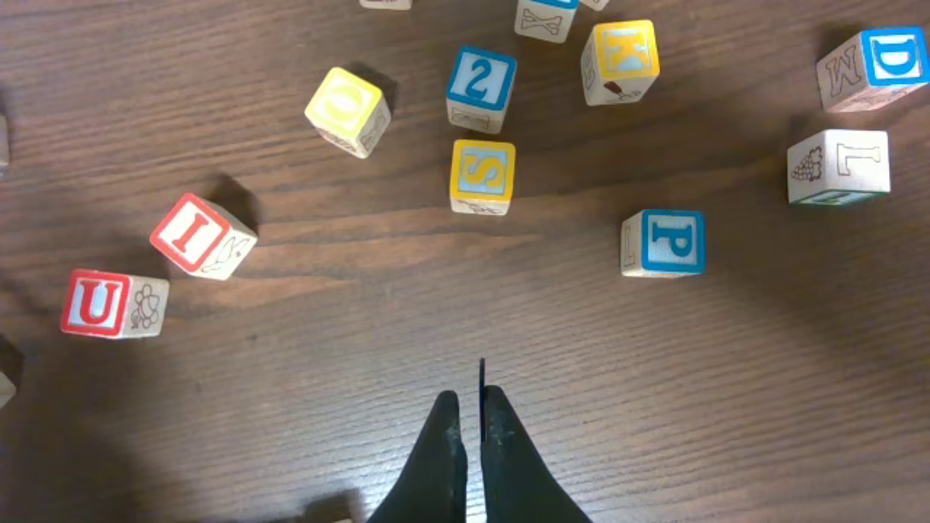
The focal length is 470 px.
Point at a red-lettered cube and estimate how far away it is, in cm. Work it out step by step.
Position in the image: (205, 240)
Opposite edges: (170, 212), (237, 266)
Size in the image = sqrt((237 - 170)**2 + (266 - 212)**2) = 86 px
Real size ~ 4.1 cm
Distance = focal length * real size / size in the image = 470 * 4.1 / 86 = 22.4 cm
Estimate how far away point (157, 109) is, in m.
0.266
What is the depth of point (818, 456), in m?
0.238
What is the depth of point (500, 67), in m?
0.233
